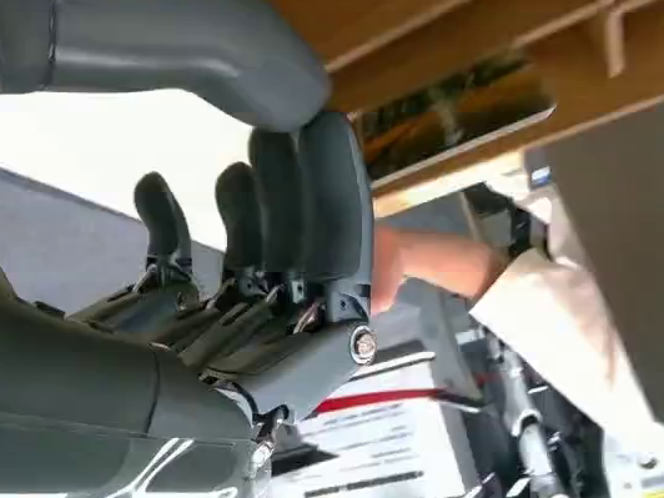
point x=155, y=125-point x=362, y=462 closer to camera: Point x=155, y=125.
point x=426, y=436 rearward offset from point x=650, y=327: 668.5 centimeters.
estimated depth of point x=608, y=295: 29.7 centimeters.
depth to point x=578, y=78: 18.3 centimeters.
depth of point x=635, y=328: 28.4 centimeters.
